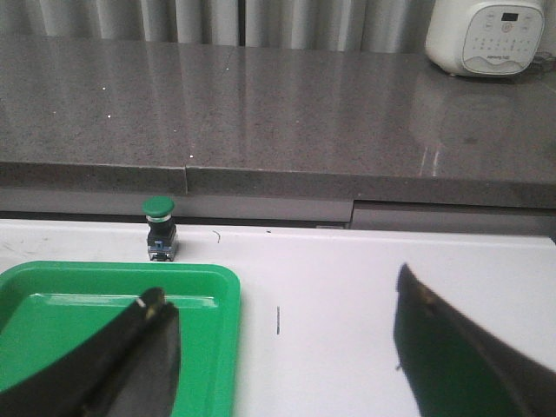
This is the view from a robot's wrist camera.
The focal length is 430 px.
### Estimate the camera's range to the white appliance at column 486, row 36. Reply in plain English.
The z-distance from the camera to the white appliance at column 486, row 36 is 84.5 cm.

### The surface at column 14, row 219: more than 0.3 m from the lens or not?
yes

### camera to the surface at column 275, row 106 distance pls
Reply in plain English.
Relative to the camera, the surface at column 275, row 106 sits at a depth of 73.5 cm.

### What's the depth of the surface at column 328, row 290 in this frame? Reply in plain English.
The distance between the lens and the surface at column 328, row 290 is 50.6 cm.

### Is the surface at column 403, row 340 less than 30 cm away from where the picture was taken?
yes

